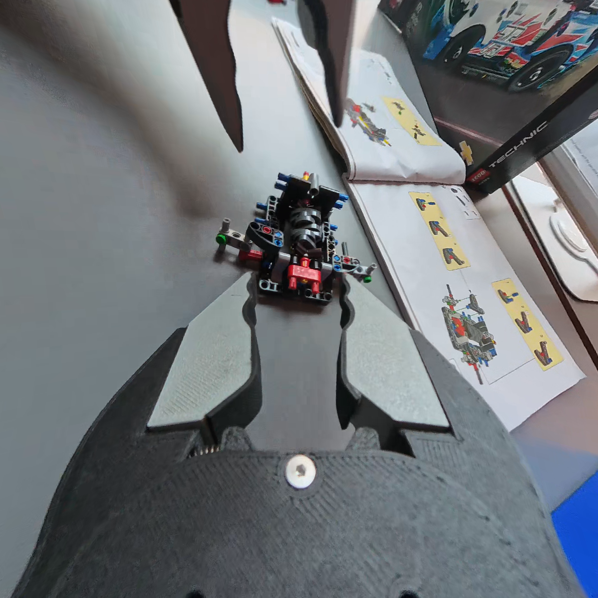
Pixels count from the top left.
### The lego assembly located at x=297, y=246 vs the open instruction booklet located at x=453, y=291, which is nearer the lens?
I'd say the lego assembly.

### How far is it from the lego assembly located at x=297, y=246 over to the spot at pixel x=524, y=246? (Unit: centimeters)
roughly 36.0 centimeters

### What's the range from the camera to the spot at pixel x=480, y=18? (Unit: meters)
The spot at pixel x=480, y=18 sits about 0.335 meters away.

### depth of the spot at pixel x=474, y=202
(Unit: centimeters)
The depth is 34.3 centimeters.

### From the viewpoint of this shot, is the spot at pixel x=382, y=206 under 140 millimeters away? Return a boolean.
false

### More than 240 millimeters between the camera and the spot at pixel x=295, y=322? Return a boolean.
false

